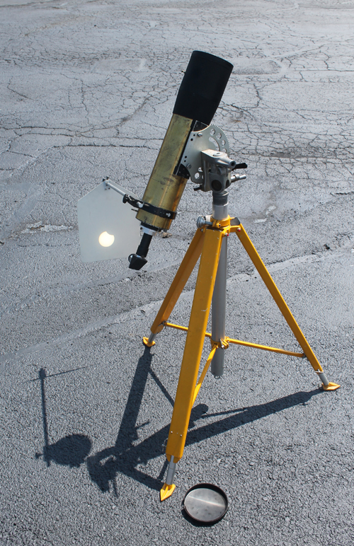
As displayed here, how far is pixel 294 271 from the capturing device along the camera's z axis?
3463mm

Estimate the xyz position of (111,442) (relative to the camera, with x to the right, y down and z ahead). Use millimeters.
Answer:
(-360, 933, 2186)

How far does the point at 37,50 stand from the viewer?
8.68 metres

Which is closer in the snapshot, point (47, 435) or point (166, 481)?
point (166, 481)

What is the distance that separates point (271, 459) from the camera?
83.4 inches

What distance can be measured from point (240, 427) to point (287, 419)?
0.94 feet

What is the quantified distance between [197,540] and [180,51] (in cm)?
895

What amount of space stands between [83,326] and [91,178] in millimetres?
2282

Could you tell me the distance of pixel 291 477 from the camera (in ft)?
6.70

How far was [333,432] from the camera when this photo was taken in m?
2.24

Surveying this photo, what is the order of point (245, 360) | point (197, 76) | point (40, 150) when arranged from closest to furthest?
point (197, 76)
point (245, 360)
point (40, 150)

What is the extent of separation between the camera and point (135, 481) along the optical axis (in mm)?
2016

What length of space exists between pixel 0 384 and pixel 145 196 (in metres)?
1.54

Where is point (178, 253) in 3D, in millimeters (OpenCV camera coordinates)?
(16, -180, 3664)

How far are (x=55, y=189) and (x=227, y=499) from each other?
3.62 metres

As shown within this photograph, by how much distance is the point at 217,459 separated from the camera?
212 centimetres

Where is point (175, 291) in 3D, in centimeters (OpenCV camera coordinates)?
(-1, 11, 234)

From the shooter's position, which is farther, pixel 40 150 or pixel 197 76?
pixel 40 150

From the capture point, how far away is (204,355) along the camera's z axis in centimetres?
272

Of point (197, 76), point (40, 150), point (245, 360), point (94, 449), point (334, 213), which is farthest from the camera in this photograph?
point (40, 150)

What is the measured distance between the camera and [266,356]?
2.71 m

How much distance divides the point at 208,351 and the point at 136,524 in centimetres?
116

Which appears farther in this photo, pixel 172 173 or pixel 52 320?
pixel 52 320
